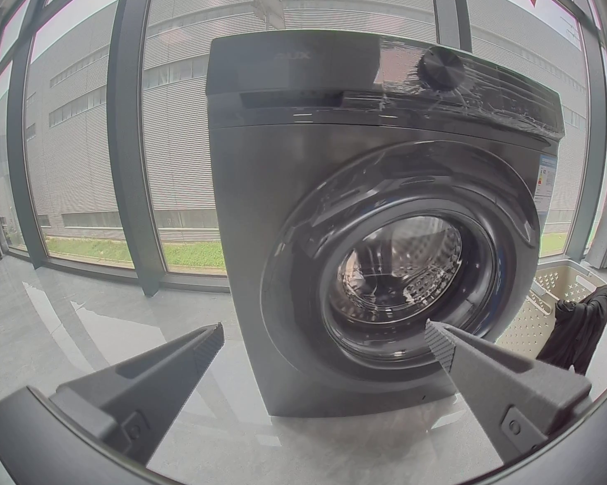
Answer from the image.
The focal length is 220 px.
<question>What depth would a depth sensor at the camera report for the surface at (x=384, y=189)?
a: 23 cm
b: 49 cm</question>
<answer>a: 23 cm</answer>
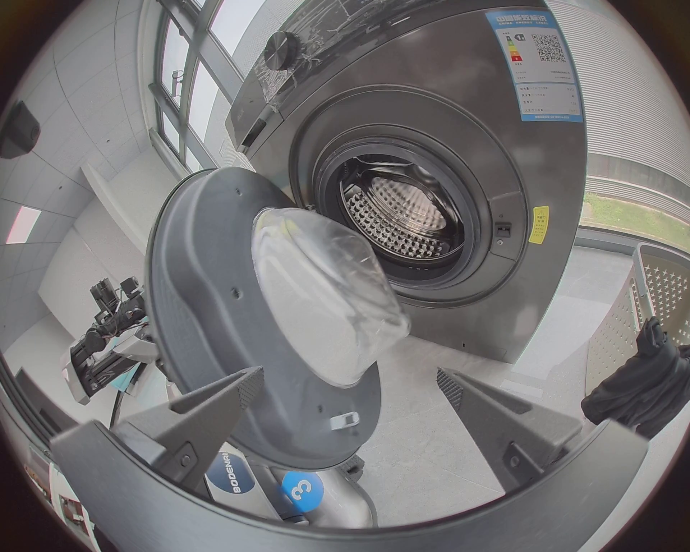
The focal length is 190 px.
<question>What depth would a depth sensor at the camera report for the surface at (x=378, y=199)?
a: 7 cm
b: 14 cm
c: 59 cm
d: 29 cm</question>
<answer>c: 59 cm</answer>
